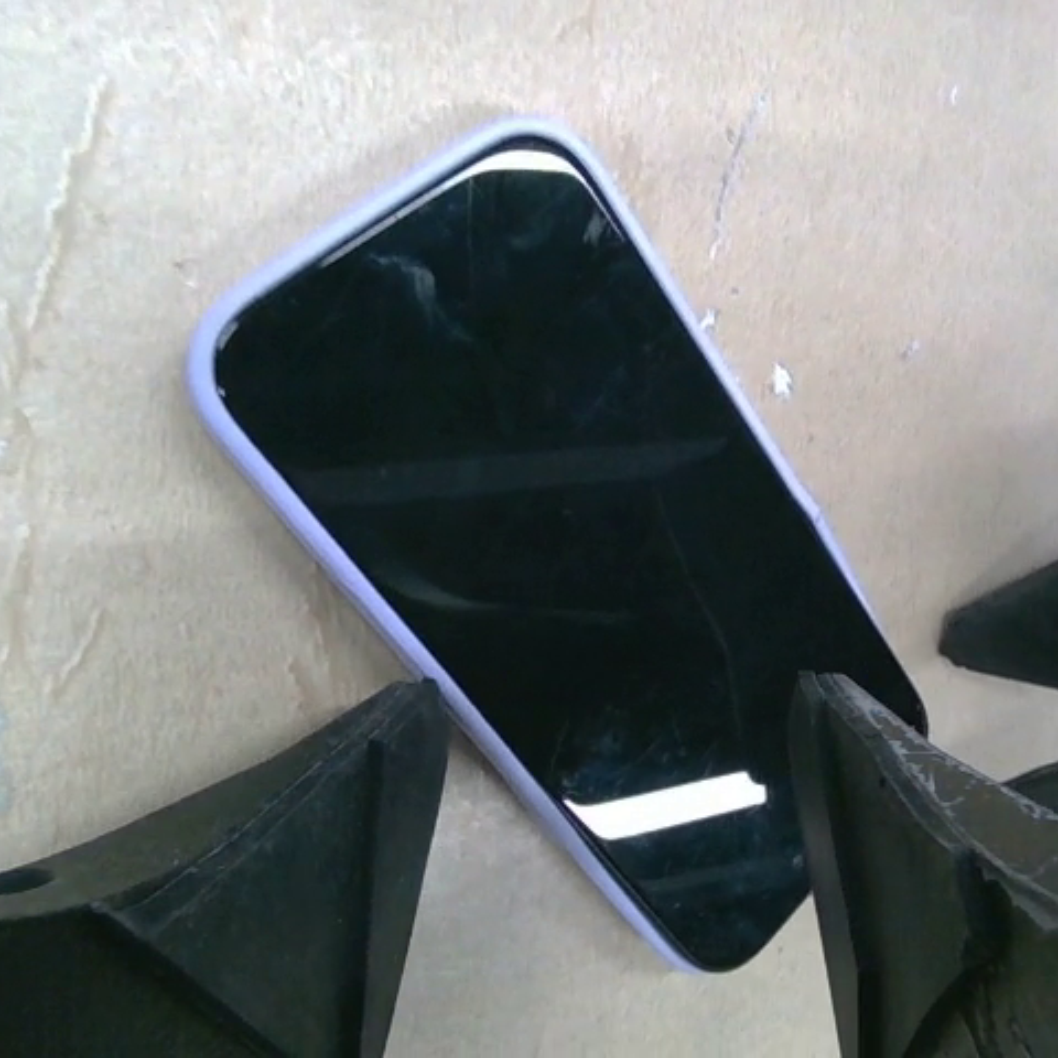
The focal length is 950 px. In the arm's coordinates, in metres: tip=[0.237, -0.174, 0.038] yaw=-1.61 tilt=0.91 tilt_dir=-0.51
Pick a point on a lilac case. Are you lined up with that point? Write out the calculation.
Lilac case: pixel (349, 230)
Where the gripper would land if lowered vertically: (572, 678)
Offset right in the picture: about -0.037 m
Offset up in the picture: about 0.072 m
Picture right, in the arm's axes = (cos(yaw), sin(yaw)) = (cos(-1.61), sin(-1.61)) = (-0.039, -0.999)
Picture up, in the arm's axes = (-sin(yaw), cos(yaw)) = (0.999, -0.039)
Move = offset right * picture right + offset up * picture up = -0.037 * (-0.039, -0.999) + 0.072 * (0.999, -0.039) = (0.073, 0.034) m
New position = tip + move = (0.237, -0.174) + (0.073, 0.034) = (0.310, -0.140) m
Length of the move = sqrt(0.073^2 + 0.034^2) = 0.081 m
Lined up (within 0.02 m)? 0.081 >= 0.02, so no
